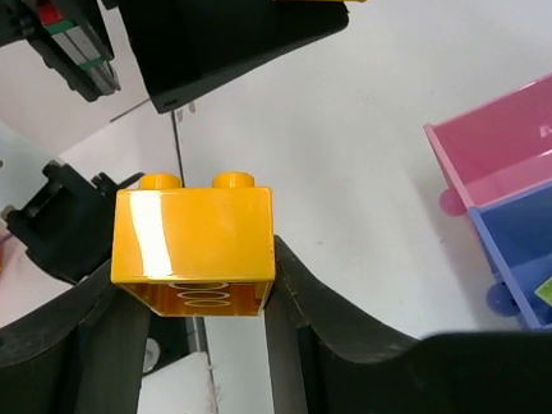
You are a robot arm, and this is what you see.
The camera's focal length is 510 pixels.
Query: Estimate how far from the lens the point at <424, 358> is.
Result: About 0.039m.
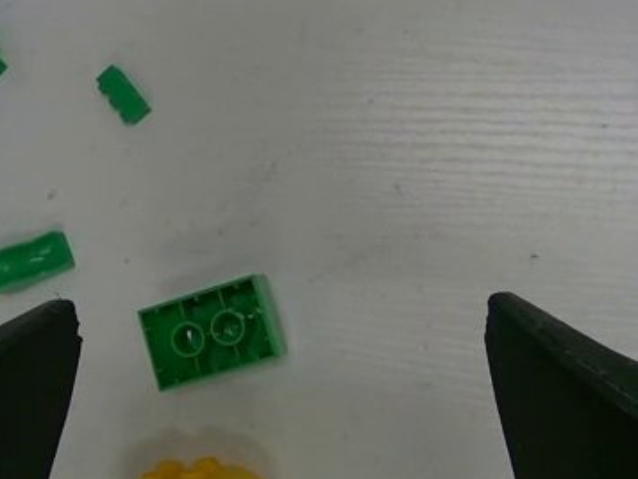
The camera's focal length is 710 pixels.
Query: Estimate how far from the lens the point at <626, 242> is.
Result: About 0.264m.
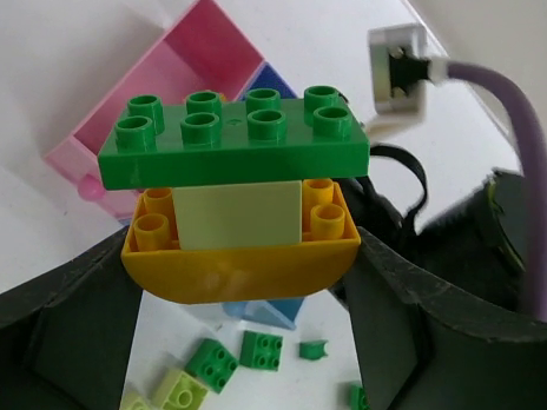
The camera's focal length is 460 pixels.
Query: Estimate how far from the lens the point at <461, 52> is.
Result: About 0.730m.
